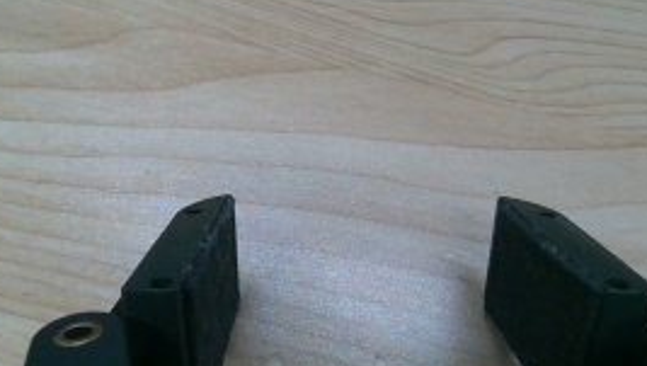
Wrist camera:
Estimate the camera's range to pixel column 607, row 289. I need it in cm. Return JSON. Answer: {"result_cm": 6.5}
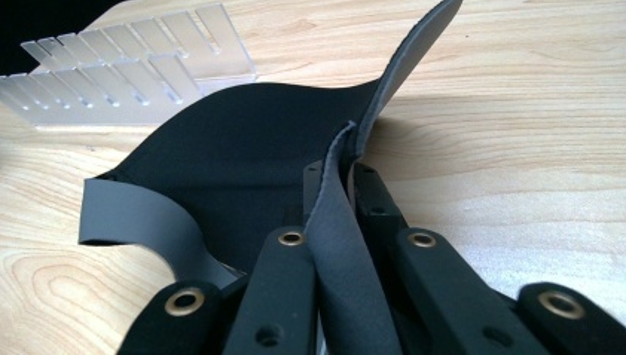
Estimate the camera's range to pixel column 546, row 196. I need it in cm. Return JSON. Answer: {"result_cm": 14.8}
